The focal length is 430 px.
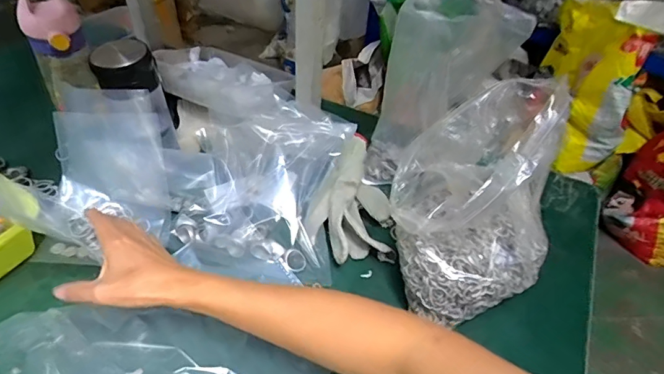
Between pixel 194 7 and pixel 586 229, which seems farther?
pixel 194 7

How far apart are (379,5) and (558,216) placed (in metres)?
1.088

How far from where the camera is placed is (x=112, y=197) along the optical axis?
0.543 meters

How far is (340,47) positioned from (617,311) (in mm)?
1419

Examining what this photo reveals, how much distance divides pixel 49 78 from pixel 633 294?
5.445ft

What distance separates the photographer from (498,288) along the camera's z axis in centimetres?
43.7

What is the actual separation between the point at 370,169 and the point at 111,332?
37.6cm

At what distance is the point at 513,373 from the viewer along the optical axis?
0.996 ft

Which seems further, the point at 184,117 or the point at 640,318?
the point at 640,318

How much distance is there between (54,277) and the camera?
0.494 metres

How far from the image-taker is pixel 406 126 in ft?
1.886

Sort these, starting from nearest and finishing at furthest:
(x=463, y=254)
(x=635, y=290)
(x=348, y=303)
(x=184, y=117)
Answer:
1. (x=348, y=303)
2. (x=463, y=254)
3. (x=184, y=117)
4. (x=635, y=290)

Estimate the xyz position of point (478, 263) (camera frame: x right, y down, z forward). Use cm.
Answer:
(14.9, 7.8, 43.5)

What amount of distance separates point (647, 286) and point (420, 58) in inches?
54.67

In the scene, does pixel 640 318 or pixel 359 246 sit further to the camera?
pixel 640 318

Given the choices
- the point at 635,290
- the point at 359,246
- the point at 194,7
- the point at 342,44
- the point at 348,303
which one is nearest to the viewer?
the point at 348,303

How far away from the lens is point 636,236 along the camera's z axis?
1453 millimetres

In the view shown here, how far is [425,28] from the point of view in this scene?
1.480 feet

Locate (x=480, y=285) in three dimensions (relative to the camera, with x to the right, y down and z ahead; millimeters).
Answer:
(149, 98, 429)

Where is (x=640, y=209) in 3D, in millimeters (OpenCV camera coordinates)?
(1021, 75, 1416)

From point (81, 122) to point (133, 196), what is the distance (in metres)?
0.108

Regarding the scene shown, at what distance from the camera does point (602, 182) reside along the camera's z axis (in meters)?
1.462

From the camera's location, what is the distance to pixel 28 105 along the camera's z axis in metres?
0.703
